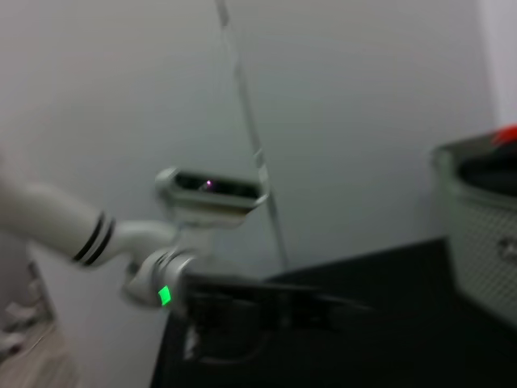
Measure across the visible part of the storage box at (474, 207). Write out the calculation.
True size: about 20.4 cm
Edges: (474, 137), (474, 302)
Apparent size = 302 - 137 = 165 px
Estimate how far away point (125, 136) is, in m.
0.715
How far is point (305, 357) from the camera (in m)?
0.554
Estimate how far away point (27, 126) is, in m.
0.697
